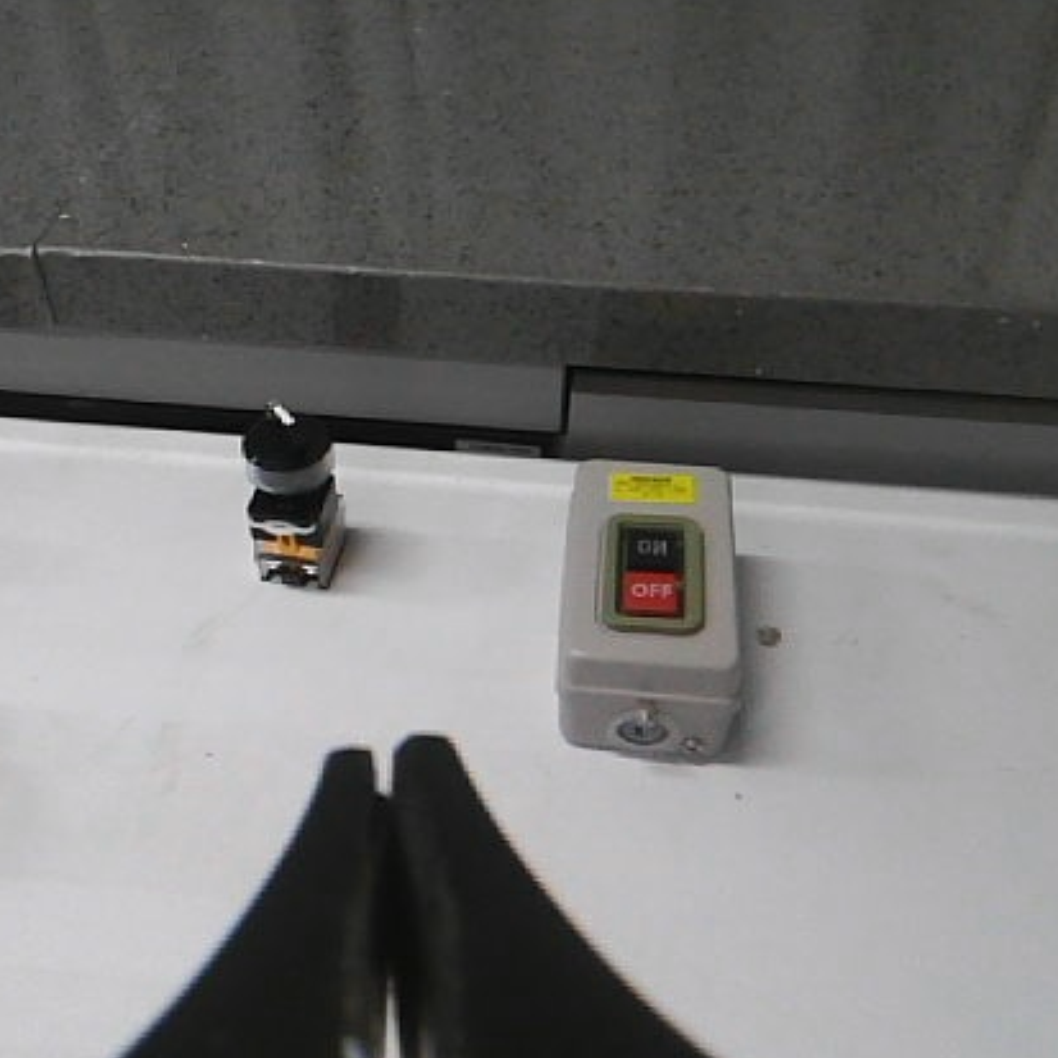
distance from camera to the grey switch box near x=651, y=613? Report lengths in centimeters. 41.9 centimeters
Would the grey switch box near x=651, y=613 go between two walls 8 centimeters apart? yes
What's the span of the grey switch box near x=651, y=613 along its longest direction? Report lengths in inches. 4.2 inches
